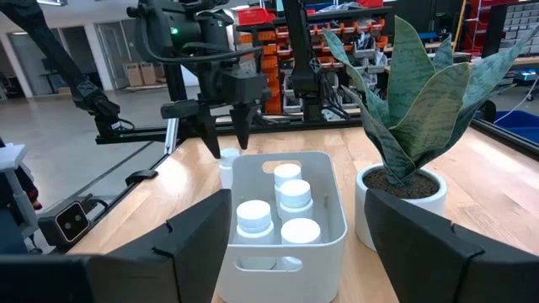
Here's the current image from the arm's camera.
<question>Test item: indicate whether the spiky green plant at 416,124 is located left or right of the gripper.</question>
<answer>right</answer>
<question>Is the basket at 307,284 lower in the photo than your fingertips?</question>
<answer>yes</answer>
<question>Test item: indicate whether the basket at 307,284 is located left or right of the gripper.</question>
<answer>right</answer>
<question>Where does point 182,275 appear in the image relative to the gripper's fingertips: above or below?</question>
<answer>below</answer>
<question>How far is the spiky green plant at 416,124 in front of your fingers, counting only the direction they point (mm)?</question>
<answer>132 mm</answer>
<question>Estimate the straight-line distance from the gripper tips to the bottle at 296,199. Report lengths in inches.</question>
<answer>8.0 in</answer>
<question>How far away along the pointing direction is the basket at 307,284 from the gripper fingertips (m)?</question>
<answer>0.085 m</answer>
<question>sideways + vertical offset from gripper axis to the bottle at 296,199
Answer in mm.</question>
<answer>right: 19 mm / down: 102 mm</answer>
